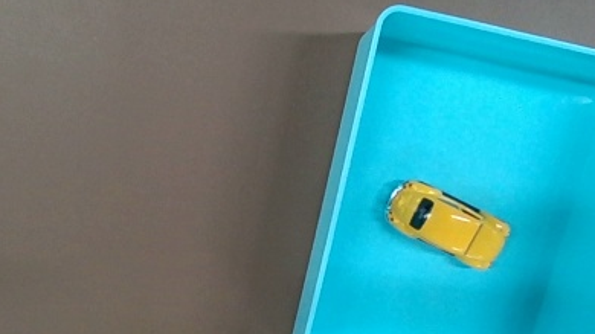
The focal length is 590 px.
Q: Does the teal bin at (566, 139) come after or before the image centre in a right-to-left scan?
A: before
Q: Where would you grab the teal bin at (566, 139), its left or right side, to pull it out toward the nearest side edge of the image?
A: right
